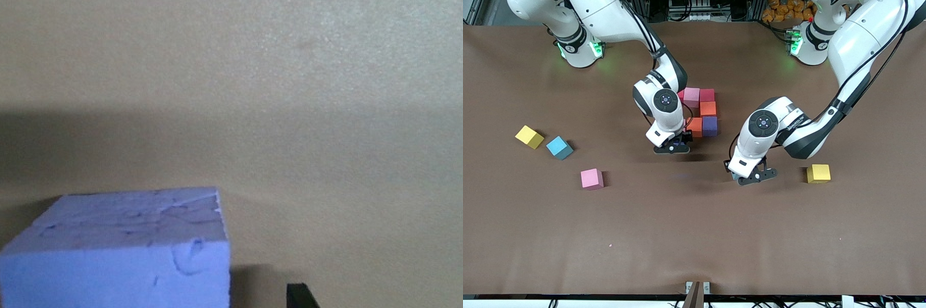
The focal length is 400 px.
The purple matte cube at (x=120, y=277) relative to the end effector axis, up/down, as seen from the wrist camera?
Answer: Target offset 3.2 centimetres up.
